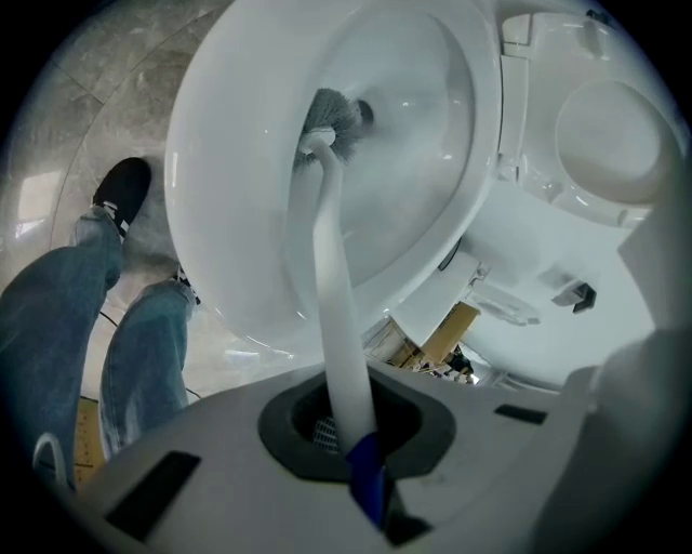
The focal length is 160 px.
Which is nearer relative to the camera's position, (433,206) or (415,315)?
(433,206)

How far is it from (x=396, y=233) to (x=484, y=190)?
21.0 centimetres

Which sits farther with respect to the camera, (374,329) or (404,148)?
(374,329)

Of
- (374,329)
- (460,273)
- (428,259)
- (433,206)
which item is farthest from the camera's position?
(374,329)

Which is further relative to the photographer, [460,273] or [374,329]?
[374,329]

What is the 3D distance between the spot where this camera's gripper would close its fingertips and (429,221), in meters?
0.240

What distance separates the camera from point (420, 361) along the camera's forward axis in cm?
146.2

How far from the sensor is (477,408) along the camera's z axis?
4.3cm

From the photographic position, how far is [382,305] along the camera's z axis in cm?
19.1

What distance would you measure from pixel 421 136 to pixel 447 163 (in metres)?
0.079

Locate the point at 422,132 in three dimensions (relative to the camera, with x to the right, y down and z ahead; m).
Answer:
(0.147, -0.296, 0.255)

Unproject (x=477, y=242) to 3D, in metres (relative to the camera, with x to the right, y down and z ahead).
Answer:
(0.883, -0.236, 0.960)

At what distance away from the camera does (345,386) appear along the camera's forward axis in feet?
0.237

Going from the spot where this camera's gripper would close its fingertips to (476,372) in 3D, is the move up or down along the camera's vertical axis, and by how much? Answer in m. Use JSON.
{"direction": "down", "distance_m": 2.777}

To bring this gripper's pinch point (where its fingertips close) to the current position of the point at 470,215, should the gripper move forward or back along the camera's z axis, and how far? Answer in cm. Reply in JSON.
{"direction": "forward", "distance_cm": 13.2}

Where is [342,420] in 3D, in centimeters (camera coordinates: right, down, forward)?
(-0.4, 7.0, 6.5)

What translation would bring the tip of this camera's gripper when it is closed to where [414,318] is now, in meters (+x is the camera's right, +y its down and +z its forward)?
(0.401, 0.214, 0.875)

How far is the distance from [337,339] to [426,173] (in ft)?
1.159

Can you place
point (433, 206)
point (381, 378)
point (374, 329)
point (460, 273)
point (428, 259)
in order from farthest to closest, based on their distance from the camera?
point (374, 329), point (460, 273), point (433, 206), point (428, 259), point (381, 378)

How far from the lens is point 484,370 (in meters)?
3.493

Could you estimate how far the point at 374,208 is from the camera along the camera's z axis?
0.899 feet

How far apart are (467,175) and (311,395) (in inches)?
14.84

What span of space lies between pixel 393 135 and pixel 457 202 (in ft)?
0.644

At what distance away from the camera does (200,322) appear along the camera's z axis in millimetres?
407

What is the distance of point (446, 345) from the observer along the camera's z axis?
4.388 feet

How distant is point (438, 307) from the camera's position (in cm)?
91.0

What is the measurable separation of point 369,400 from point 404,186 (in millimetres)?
332
